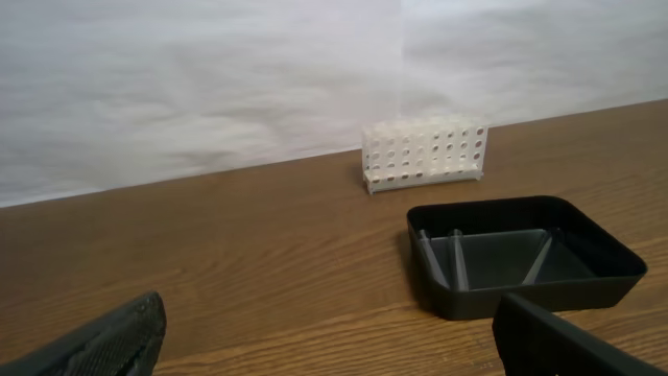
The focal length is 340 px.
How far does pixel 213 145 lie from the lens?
598mm

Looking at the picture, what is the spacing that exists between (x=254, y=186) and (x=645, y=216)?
53.9 cm

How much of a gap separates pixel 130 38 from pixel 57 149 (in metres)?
0.222

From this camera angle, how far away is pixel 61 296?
1.207 feet

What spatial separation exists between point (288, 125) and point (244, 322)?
381mm

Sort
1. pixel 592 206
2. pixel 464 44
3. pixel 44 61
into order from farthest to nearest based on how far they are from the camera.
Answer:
pixel 464 44 > pixel 44 61 > pixel 592 206

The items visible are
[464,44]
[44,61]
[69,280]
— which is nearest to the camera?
[69,280]

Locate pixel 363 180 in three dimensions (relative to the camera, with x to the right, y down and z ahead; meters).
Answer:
(0.058, -0.015, 0.552)

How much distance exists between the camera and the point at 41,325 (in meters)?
0.334

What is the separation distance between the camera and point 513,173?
0.534 metres

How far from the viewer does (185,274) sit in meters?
0.385

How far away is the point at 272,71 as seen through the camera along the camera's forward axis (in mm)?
561

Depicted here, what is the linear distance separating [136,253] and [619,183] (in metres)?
0.676

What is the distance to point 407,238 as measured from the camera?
41.2 centimetres

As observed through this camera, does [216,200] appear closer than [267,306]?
No

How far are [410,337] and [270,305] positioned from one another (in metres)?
0.136

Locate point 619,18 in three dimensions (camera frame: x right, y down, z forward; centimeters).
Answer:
(57.2, -33.6, 65.9)

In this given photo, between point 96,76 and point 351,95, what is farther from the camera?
point 351,95

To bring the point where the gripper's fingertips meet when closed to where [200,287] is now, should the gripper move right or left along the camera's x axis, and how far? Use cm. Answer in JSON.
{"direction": "left", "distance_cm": 13.8}

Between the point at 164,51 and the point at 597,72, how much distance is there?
0.843 m

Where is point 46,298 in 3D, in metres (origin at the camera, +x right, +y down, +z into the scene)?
(-0.308, 0.119, 0.366)

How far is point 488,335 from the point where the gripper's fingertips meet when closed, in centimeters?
25.2

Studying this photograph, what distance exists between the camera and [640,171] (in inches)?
20.15

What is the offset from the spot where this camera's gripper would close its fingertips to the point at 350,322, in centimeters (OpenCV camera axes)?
(2.0, 8.7, 21.3)

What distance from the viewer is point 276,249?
412mm

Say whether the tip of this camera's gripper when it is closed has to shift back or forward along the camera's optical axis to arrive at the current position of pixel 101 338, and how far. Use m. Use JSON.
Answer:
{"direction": "back", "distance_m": 0.025}

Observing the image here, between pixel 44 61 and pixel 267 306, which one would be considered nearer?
pixel 267 306
